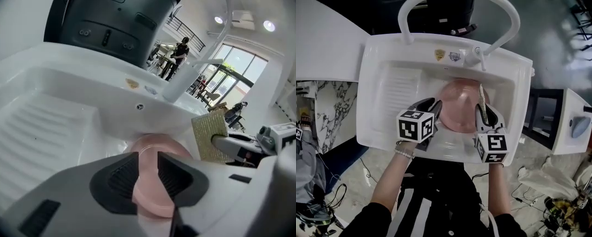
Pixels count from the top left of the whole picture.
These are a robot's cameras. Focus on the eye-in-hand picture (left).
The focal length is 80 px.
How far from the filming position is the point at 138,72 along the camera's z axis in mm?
226

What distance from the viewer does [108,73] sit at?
17.1 cm

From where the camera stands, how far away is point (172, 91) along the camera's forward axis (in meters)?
0.224

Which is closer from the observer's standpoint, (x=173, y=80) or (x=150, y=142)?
(x=173, y=80)

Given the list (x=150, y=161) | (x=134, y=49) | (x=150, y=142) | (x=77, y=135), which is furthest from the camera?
(x=134, y=49)

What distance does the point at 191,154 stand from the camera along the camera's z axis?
0.319m

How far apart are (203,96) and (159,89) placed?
8.294 feet

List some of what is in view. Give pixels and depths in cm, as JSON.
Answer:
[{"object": "pink plate", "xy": [163, 144], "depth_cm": 29.5}]

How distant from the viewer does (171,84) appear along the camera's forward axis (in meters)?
0.220

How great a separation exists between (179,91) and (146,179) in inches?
9.98

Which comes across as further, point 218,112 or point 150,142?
point 150,142

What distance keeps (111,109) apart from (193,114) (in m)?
0.279

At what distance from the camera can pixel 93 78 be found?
13.7 cm

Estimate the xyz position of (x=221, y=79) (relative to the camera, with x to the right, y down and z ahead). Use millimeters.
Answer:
(4205, -2152, 3511)

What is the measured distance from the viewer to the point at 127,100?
189mm

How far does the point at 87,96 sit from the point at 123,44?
374 mm

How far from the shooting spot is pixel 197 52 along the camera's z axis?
4102mm

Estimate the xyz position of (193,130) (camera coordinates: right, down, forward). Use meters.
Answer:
(0.120, 0.033, 0.200)
